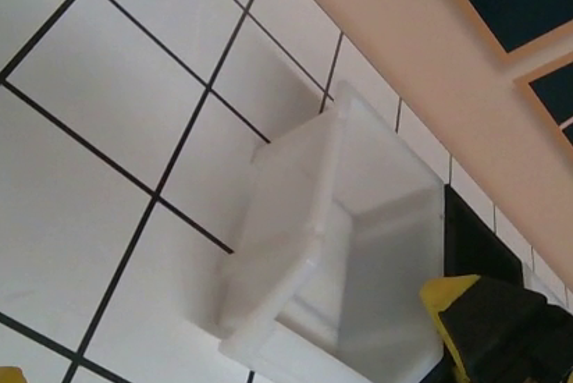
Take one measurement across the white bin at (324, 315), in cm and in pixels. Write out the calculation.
Real size ≈ 13.0 cm
Opposite edges: (243, 226), (430, 278)
Size in pixels = √((430 − 243)² + (278 − 226)²) = 194 px
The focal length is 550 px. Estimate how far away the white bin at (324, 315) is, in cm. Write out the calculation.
Distance from the camera = focal length × real size ÷ size in pixels = 550 × 13.0 ÷ 194 = 36.9 cm
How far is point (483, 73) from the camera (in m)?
0.563
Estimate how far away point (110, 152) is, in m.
0.302
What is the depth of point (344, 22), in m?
0.550
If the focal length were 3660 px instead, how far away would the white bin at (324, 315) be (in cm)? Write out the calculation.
Distance from the camera = focal length × real size ÷ size in pixels = 3660 × 13.0 ÷ 194 = 245.3 cm
